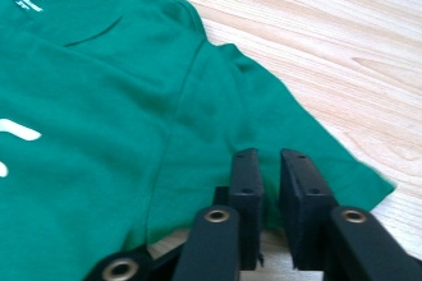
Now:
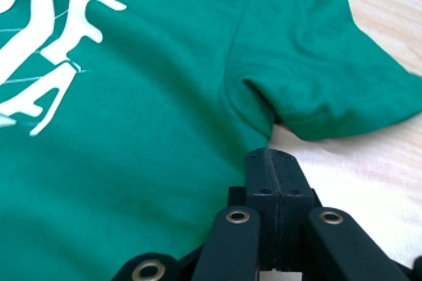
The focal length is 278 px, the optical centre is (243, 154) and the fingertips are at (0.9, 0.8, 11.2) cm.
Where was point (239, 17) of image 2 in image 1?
[169, 129]
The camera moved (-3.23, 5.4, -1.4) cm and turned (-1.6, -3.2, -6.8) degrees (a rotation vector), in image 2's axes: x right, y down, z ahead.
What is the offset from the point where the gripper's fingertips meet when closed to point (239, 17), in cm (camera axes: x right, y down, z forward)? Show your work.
In image 1: (169, 129)
Lens distortion: small
Without the rotation = (169, 129) rotated by (1.6, 3.2, 6.8) degrees = (189, 114)
Disparity in y = 114 - 17 = 97 px
Pixels from centre = 114 - 154 = -40 px
Depth = (focal length * move down - pixels from centre * move ahead) / disparity = (278 * 5.4 - (-40) * (-1.4)) / 97 = (1501.2 - 56) / 97 = 1445.2 / 97 = 14.9 cm
Right of the camera = (x - centre x) * depth / focal length = (239 - 243) * 14.9 / 278 = -0.2 cm
Down from the camera = (y - centre y) * depth / focal length = (17 - 154) * 14.9 / 278 = -7.3 cm
Offset = (right, down, depth) - fingertips = (-0.2, -7.3, 14.9) - (0.9, 0.8, 11.2) = (-1.1, -8.1, 3.7) cm
If I closed now, would that point be between the fingertips? no
